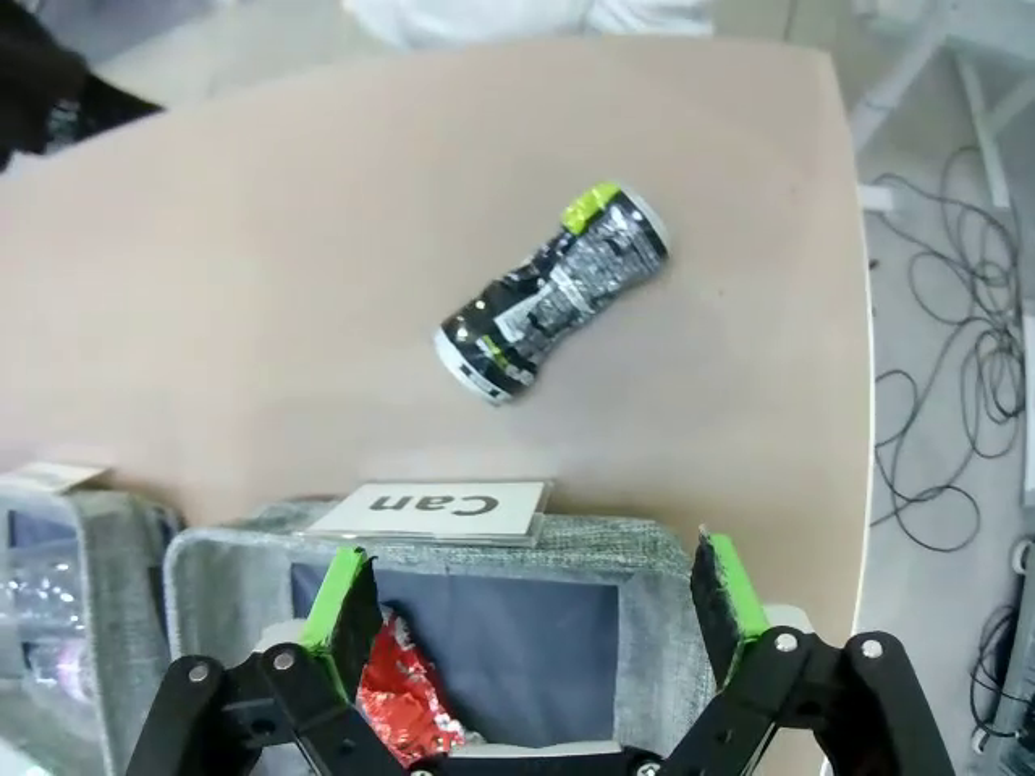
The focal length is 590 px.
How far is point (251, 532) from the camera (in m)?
0.270
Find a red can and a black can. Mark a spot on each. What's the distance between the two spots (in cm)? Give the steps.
Red can: at (393, 695), depth: about 29.9 cm
Black can: at (550, 291), depth: about 29.1 cm
Offset across the image: about 23.9 cm
Depth offset = 29.9 - 29.1 = 0.8 cm
Total distance = sqrt(offset across the image^2 + depth offset^2) = sqrt(23.9^2 + 0.8^2) = 23.9 cm
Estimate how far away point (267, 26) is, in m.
1.467
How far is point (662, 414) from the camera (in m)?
0.324
